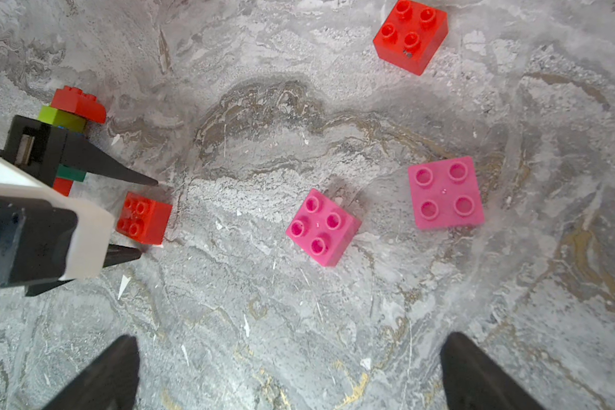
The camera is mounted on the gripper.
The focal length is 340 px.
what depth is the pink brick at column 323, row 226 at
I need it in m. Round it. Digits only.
0.20
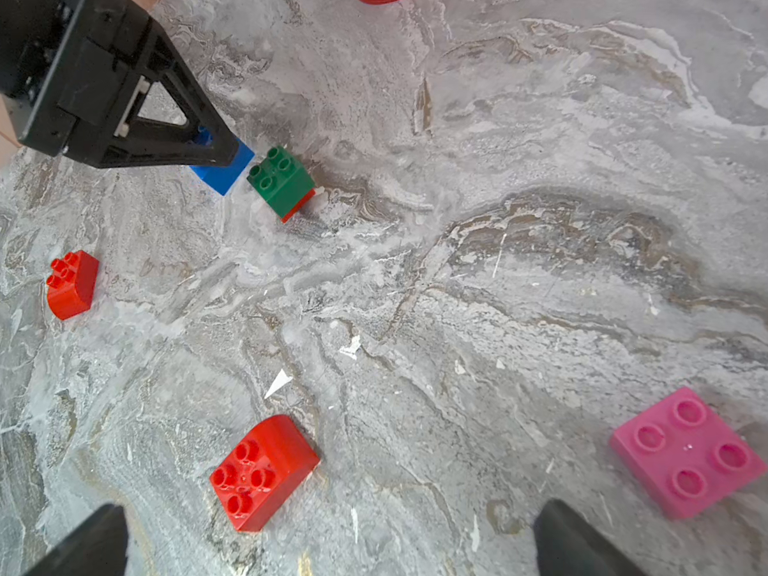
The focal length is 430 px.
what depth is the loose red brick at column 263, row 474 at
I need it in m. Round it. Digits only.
0.21
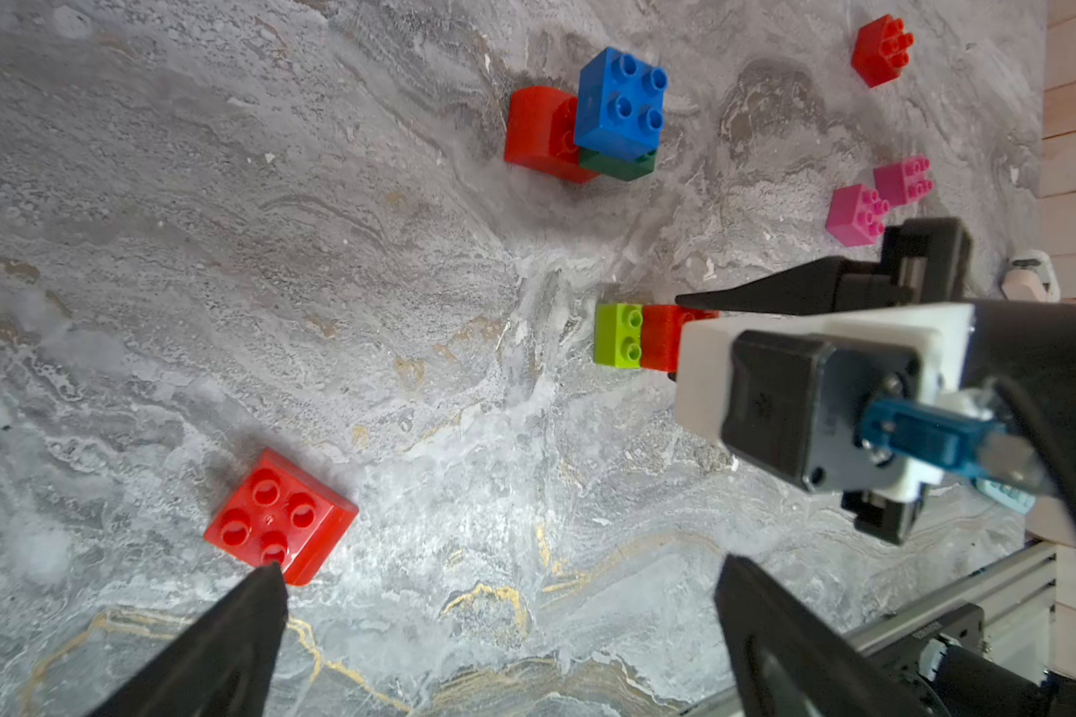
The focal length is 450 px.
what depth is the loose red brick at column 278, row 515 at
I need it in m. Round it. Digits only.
0.17
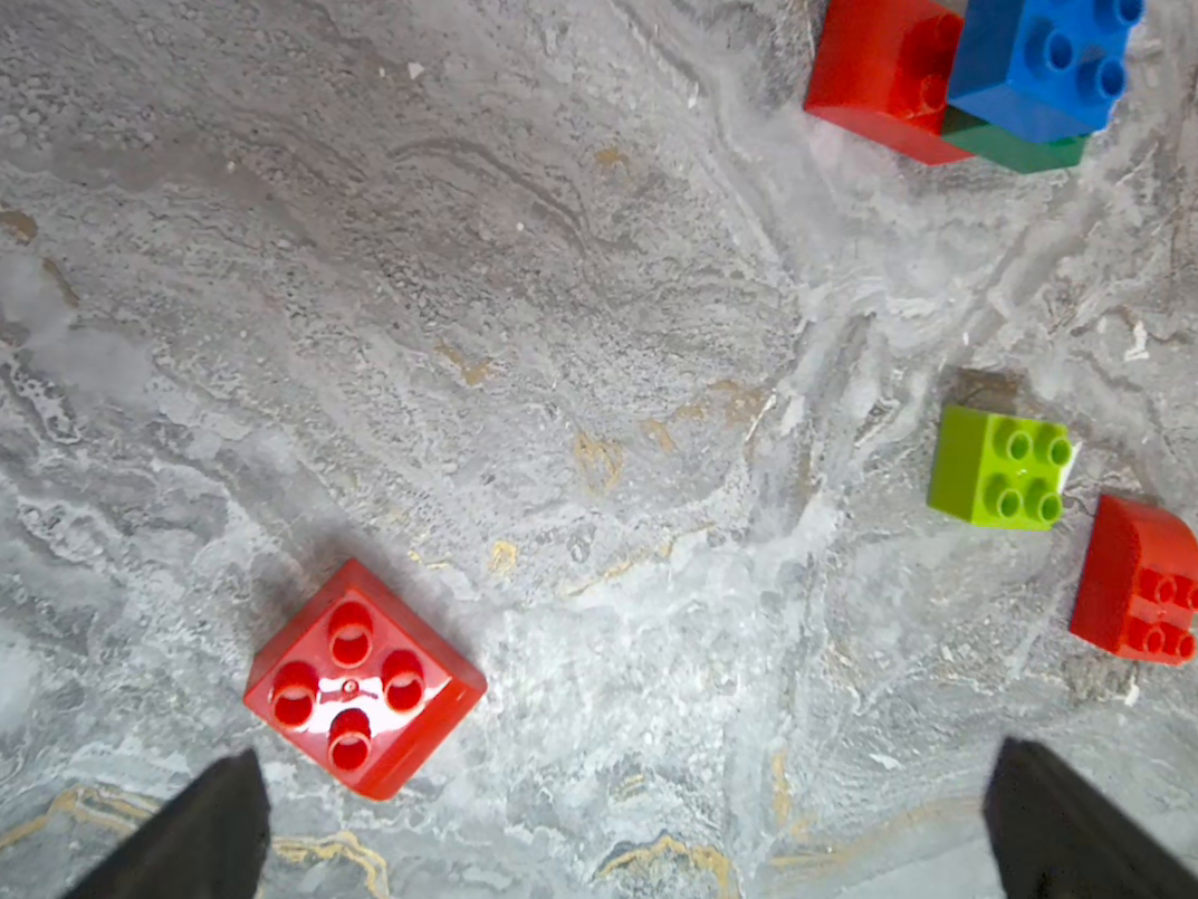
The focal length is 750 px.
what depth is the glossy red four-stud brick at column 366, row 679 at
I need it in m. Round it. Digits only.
0.16
